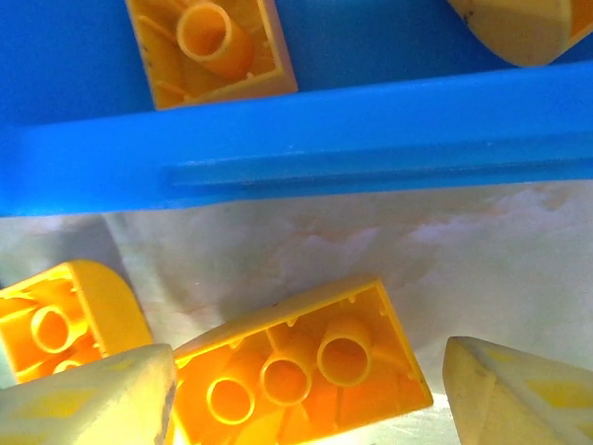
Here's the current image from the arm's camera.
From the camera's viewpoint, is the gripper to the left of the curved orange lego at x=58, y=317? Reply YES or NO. NO
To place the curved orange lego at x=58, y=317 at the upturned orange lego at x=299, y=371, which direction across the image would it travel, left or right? Right
